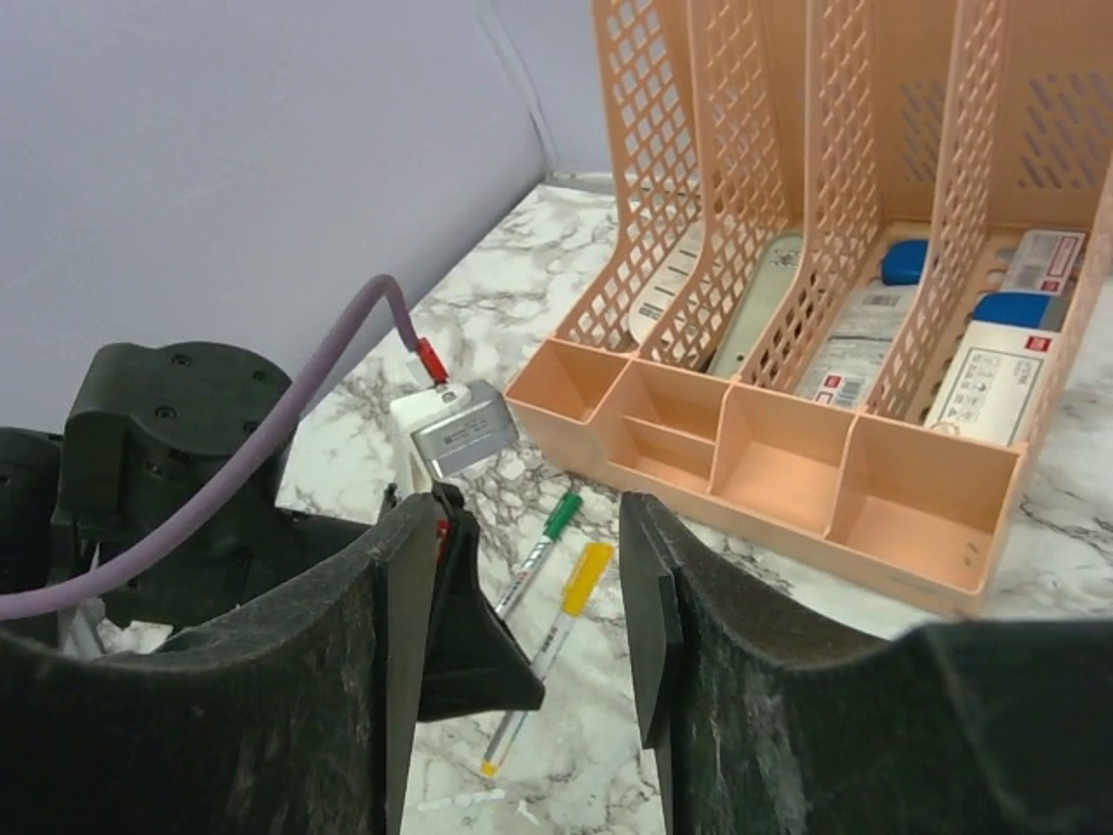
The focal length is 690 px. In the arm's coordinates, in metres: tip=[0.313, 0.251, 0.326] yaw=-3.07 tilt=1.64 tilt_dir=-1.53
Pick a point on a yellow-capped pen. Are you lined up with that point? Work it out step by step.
Yellow-capped pen: pixel (493, 764)
Going straight down, the gripper lands at: (759, 829)
Offset right in the image: about -0.160 m
Offset up in the image: about 0.054 m
Image right, in the arm's axes = (cos(yaw), sin(yaw)) = (cos(-3.07), sin(-3.07)) = (-0.997, -0.072)
Image up, in the arm's axes = (-sin(yaw), cos(yaw)) = (0.072, -0.997)
Move = offset right * image right + offset up * image up = -0.160 * (-0.997, -0.072) + 0.054 * (0.072, -0.997) = (0.163, -0.042) m
Goal = tip + move = (0.313, 0.251) + (0.163, -0.042) = (0.476, 0.209) m
Length of the move = sqrt(0.163^2 + (-0.042)^2) = 0.168 m
Lined up (within 0.02 m)? 0.168 >= 0.02, so no
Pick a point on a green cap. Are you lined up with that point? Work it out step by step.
Green cap: pixel (569, 503)
Going straight down, the gripper lands at: (759, 829)
Offset right in the image: about -0.095 m
Offset up in the image: about 0.230 m
Image right, in the arm's axes = (cos(yaw), sin(yaw)) = (cos(-3.07), sin(-3.07)) = (-0.997, -0.072)
Image up, in the arm's axes = (-sin(yaw), cos(yaw)) = (0.072, -0.997)
Move = offset right * image right + offset up * image up = -0.095 * (-0.997, -0.072) + 0.230 * (0.072, -0.997) = (0.111, -0.222) m
Goal = tip + move = (0.313, 0.251) + (0.111, -0.222) = (0.424, 0.029) m
Length of the move = sqrt(0.111^2 + (-0.222)^2) = 0.248 m
Lined up (within 0.02 m)? 0.248 >= 0.02, so no
